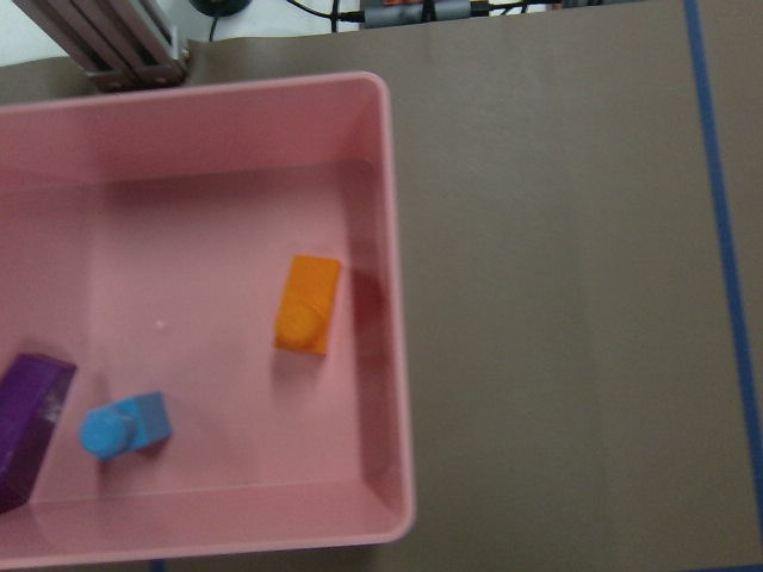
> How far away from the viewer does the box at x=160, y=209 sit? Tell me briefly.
39.3 cm or so.
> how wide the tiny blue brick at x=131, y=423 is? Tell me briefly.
Around 3.1 cm across.
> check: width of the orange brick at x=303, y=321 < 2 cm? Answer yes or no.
no
